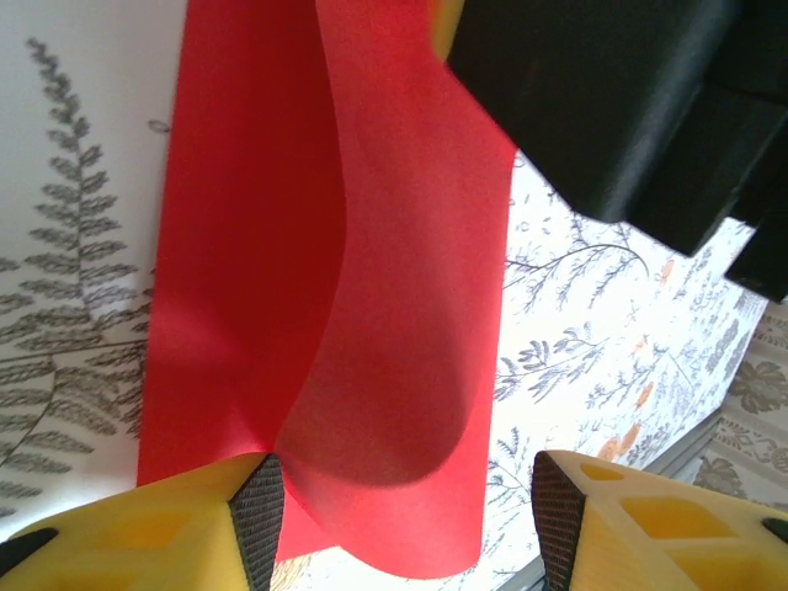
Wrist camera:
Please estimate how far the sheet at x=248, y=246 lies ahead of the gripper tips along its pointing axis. 20 millimeters.
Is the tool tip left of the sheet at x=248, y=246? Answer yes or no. no
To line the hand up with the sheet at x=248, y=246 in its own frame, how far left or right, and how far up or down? Left 32 millimeters, up 39 millimeters.
